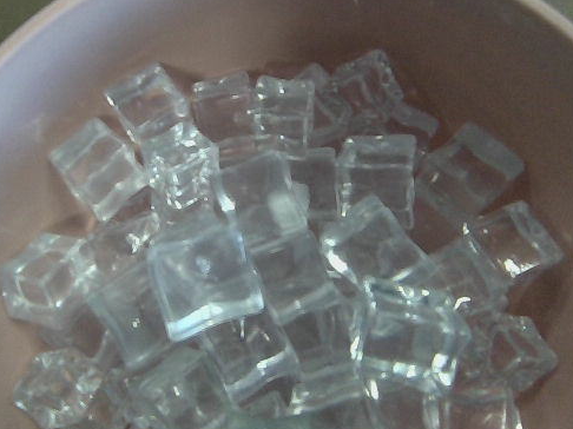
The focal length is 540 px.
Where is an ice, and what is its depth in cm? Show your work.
Pixel: (98, 167)
Edge pixels: (71, 138), (129, 198)
Size in pixels = √((129 − 71)² + (198 − 138)²) = 83 px
True size ≈ 2.7 cm
Distance from the camera = focal length × true size / size in pixels = 540 × 2.7 / 83 = 17.6 cm
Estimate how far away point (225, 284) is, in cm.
15.8
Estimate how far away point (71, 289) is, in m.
0.174
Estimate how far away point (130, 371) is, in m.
0.166
